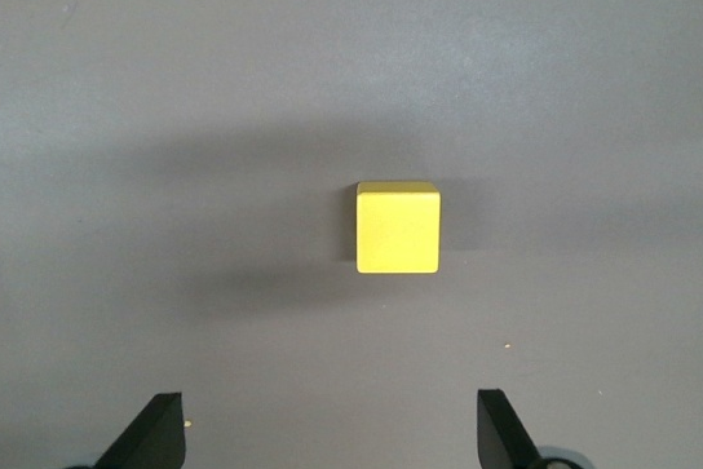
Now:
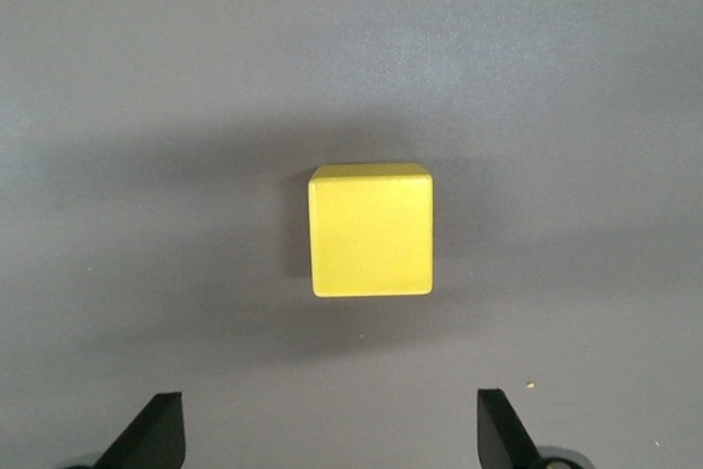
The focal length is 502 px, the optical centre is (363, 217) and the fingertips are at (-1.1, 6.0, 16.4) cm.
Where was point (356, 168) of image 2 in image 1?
[386, 185]
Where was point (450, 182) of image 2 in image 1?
[452, 196]
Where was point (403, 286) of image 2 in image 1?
[418, 267]
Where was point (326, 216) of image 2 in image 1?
[367, 218]
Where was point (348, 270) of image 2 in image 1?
[381, 255]
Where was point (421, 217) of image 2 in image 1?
[432, 221]
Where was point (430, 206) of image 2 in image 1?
[439, 213]
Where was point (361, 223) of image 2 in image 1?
[392, 224]
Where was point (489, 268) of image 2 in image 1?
[478, 257]
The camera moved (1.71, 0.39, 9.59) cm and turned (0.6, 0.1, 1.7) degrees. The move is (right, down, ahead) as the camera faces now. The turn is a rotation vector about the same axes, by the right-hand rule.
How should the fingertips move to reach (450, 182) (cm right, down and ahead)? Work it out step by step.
In image 1: (452, 196)
Lens distortion: small, but the point shifts too little to triangulate reliably
Depth by eye ≈ 24.4 cm
Right of the camera = (x − centre x) × depth ÷ focal length = (450 − 363) × 24.4 ÷ 502 = 4.2 cm
Down from the camera = (y − centre y) × depth ÷ focal length = (182 − 217) × 24.4 ÷ 502 = -1.7 cm
Offset = (right, down, depth) − fingertips = (4.2, -1.7, 24.4) − (-1.1, 6.0, 16.4) = (5.3, -7.7, 8.0) cm
Between the fingers? no
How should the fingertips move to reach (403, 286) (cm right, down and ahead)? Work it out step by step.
In image 1: (418, 267)
Lens distortion: small
Without the rotation = (418, 267) rotated by (-0.6, -0.1, -1.7) degrees = (419, 271)
Parallax in x = 419 − 403 = 16 px
Pixels from centre = 419 − 363 = 56 px
Depth = (focal length × move right − pixels from centre × move ahead) ÷ parallax = (502 × 1.71 − 56 × 9.59) ÷ 16 = (858.42 − 537.04) ÷ 16 = 321.38 ÷ 16 = 20.1 cm
Right of the camera = (x − centre x) × depth ÷ focal length = (403 − 363) × 20.1 ÷ 502 = 1.6 cm
Down from the camera = (y − centre y) × depth ÷ focal length = (286 − 217) × 20.1 ÷ 502 = 2.8 cm
Offset = (right, down, depth) − fingertips = (1.6, 2.8, 20.1) − (-1.1, 6.0, 16.4) = (2.7, -3.2, 3.7) cm
Between the fingers? no
